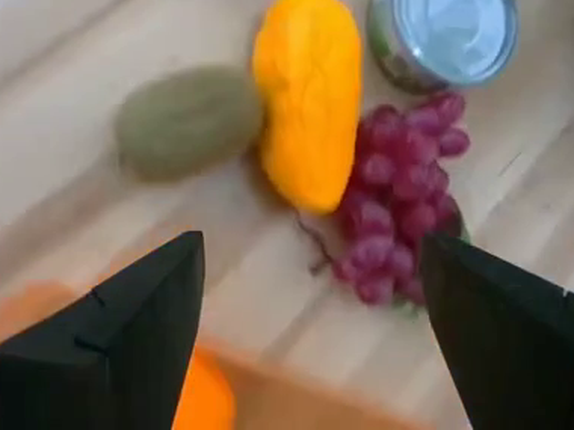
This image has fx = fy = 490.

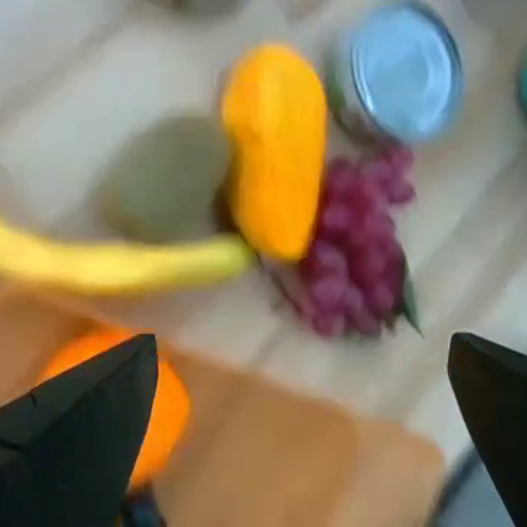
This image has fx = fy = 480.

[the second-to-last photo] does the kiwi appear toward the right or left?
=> Left.
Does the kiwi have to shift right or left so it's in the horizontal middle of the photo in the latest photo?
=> Right.
